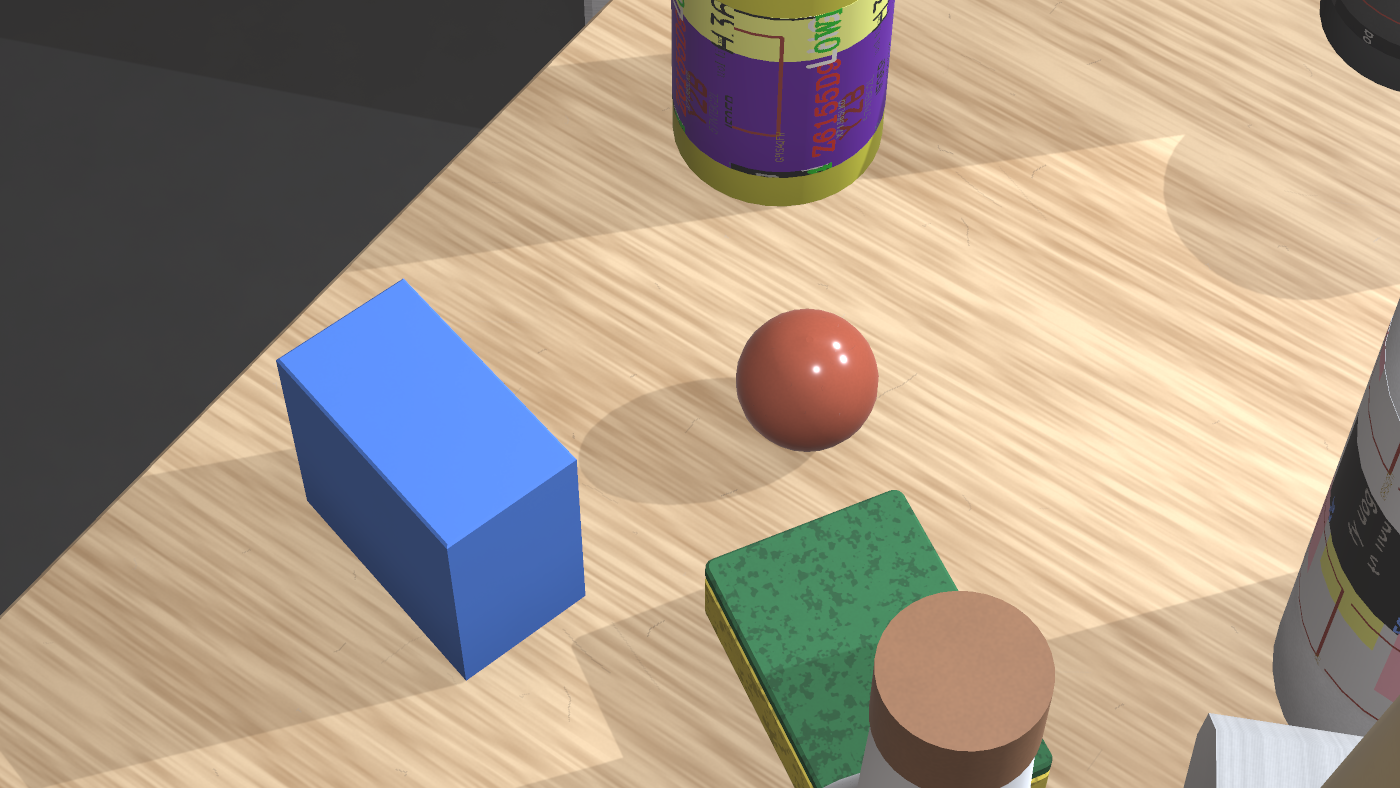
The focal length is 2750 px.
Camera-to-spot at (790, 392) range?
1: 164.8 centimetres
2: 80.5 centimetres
2
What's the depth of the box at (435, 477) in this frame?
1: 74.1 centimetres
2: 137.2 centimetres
1
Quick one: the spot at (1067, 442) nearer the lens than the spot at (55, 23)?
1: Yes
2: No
1
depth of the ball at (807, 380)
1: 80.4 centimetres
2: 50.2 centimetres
1
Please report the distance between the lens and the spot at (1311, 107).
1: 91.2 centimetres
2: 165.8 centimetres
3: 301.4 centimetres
1
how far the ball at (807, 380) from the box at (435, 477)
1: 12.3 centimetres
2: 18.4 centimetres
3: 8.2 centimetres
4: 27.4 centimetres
1
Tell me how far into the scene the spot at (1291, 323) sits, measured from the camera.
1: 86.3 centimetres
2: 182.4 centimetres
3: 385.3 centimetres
1
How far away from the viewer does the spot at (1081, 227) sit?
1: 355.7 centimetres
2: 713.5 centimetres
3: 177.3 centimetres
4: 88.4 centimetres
4
